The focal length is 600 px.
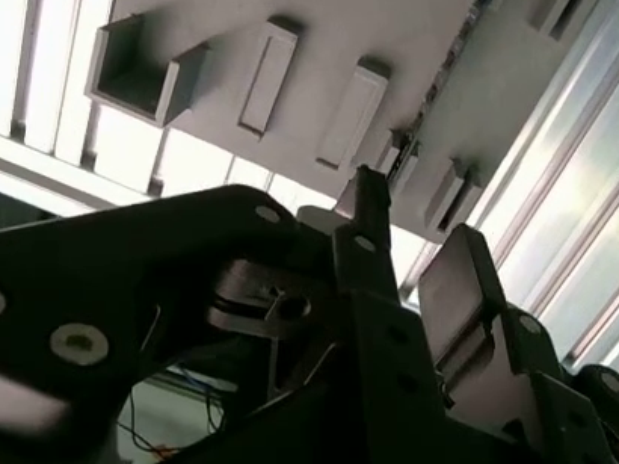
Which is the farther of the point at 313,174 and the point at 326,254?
the point at 313,174

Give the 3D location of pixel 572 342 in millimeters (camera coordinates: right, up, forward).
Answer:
(167, -70, 361)

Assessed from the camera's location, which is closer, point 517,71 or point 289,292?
point 289,292

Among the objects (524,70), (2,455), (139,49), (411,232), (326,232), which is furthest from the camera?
(411,232)

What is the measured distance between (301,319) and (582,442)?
0.169 ft

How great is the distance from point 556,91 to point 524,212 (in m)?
0.07

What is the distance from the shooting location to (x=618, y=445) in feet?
0.35

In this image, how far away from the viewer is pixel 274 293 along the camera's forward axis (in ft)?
0.36

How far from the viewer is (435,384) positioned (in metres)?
0.09

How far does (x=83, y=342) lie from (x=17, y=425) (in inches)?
0.44

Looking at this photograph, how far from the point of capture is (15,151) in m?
0.36

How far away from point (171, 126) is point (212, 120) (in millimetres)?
23

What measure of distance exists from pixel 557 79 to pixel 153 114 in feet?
0.65

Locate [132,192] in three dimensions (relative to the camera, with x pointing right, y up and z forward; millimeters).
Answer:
(-102, 22, 362)

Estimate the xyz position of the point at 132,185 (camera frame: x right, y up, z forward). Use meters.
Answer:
(-0.101, 0.026, 0.359)

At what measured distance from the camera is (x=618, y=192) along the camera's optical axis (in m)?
0.31

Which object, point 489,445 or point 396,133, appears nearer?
point 489,445

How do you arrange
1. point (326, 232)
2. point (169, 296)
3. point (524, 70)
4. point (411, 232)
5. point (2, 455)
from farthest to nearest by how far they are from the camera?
point (411, 232), point (524, 70), point (326, 232), point (169, 296), point (2, 455)

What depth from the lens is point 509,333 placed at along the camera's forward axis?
118mm

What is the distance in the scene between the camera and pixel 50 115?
34.6 cm

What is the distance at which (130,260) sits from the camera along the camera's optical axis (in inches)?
3.53

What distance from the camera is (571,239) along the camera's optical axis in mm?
330

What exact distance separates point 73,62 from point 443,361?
0.27m
